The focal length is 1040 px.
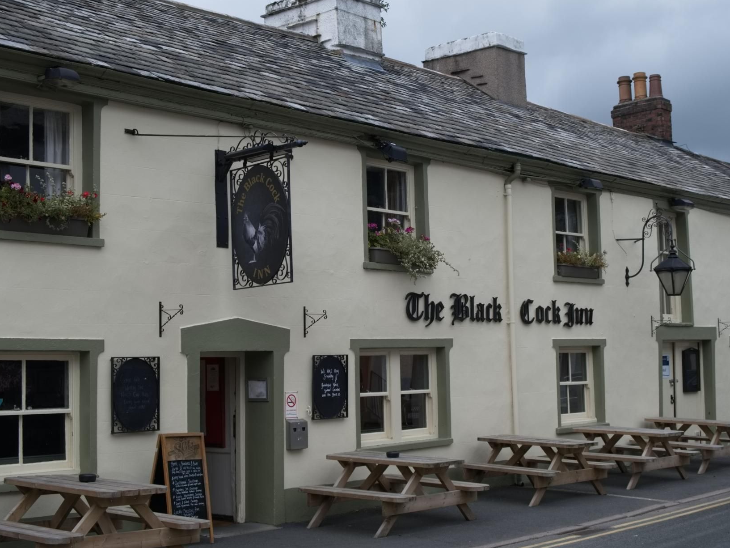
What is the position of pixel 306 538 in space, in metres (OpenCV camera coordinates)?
(-0.68, 3.08, 12.17)

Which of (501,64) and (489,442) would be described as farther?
(501,64)

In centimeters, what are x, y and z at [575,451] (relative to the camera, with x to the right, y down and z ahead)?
(301, 253, 1484)

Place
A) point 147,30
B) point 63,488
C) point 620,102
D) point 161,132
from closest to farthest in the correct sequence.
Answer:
point 63,488 → point 161,132 → point 147,30 → point 620,102

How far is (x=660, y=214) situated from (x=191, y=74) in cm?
1139

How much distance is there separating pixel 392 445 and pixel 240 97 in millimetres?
5227

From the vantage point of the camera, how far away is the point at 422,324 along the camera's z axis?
15162 mm

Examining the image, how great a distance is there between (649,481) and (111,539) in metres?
10.3

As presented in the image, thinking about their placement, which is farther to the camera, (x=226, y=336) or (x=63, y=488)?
(x=226, y=336)

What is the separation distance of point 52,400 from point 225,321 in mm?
2275

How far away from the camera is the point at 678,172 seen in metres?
22.9

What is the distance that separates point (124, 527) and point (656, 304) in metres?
12.2

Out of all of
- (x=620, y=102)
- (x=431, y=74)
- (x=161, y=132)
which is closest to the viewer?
(x=161, y=132)

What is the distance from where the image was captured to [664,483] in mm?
16763

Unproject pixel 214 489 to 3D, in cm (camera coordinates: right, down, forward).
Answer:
(-197, 281, 1369)

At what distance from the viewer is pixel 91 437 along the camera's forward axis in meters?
11.2

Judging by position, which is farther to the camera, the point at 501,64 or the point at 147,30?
the point at 501,64

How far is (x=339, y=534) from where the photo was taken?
12.4 meters

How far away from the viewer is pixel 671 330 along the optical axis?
2047 centimetres

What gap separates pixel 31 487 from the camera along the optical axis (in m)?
9.89

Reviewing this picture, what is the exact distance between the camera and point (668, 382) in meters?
20.8

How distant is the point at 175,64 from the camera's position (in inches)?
516

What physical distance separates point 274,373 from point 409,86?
7.76 m
